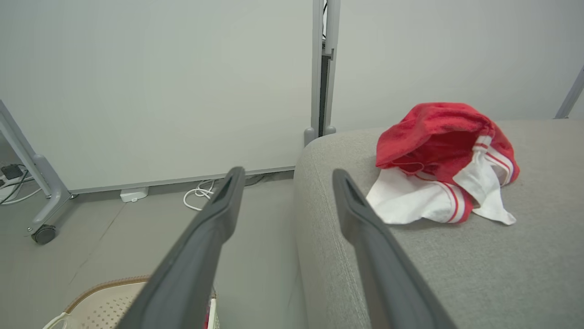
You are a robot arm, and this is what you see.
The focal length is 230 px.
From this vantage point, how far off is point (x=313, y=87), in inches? 29.0 inches
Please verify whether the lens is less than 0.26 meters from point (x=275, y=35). no
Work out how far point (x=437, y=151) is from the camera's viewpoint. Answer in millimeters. 283 millimeters
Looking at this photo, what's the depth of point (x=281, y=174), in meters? 0.987 meters
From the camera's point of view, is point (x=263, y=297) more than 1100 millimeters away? no
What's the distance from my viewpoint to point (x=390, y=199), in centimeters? 30.0 centimeters
